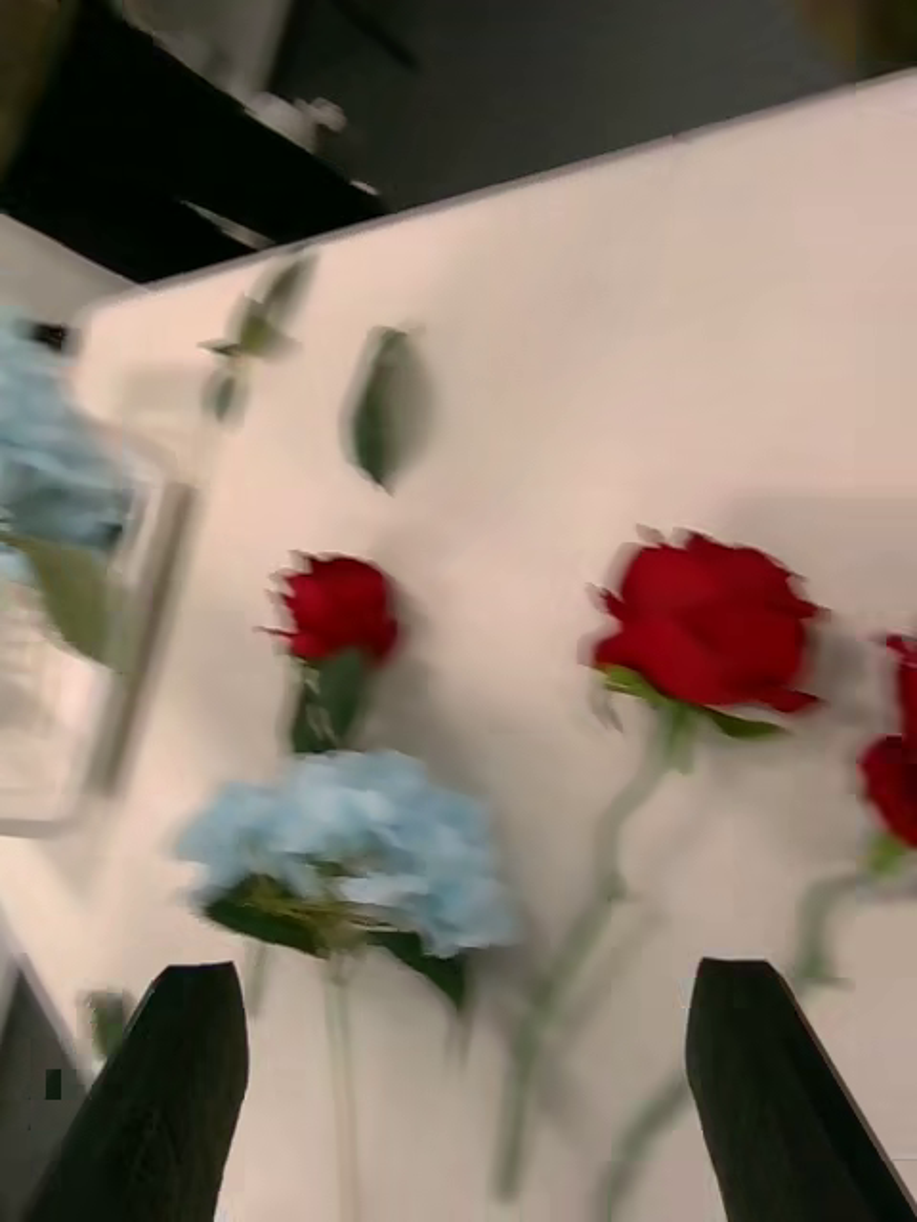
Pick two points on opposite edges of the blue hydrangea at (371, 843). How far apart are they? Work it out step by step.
Physical span ~ 15.2 cm
Edges: (209, 806), (498, 872)
Apparent span = sqrt((498 - 209)**2 + (872 - 806)**2) = 296 px
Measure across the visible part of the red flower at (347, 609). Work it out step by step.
Physical span ~ 5.9 cm
Edges: (287, 609), (390, 609)
Apparent span = 390 - 287 = 103 px
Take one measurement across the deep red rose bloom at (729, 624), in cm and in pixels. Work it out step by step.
Physical span ~ 7.3 cm
Edges: (604, 606), (808, 636)
Apparent span = sqrt((808 - 604)**2 + (636 - 606)**2) = 206 px
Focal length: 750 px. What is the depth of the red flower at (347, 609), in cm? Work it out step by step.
Distance = focal length * physical span / apparent span = 750 * 5.9 / 103 = 43.0 cm
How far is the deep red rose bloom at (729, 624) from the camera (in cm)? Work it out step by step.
Distance = focal length * physical span / apparent span = 750 * 7.3 / 206 = 26.6 cm
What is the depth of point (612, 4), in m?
1.41
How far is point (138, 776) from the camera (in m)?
0.66
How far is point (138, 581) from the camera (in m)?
0.66
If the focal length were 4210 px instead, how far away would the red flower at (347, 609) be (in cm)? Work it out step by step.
Distance = focal length * physical span / apparent span = 4210 * 5.9 / 103 = 241.2 cm
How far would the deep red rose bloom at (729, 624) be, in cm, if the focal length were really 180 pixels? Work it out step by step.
Distance = focal length * physical span / apparent span = 180 * 7.3 / 206 = 6.4 cm
